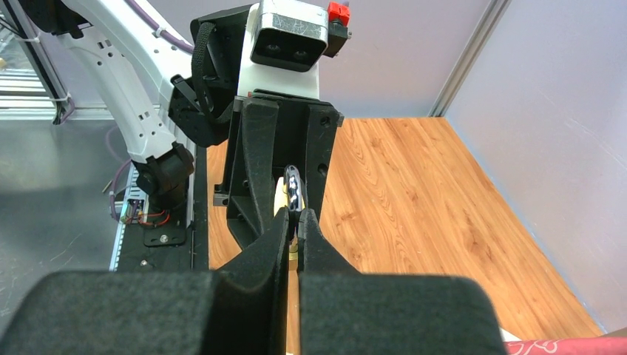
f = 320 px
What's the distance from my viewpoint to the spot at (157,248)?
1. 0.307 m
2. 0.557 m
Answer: 2
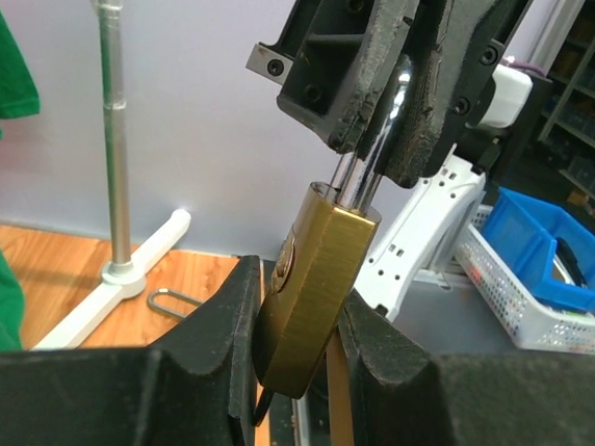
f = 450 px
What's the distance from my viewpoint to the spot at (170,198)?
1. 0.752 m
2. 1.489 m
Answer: 1
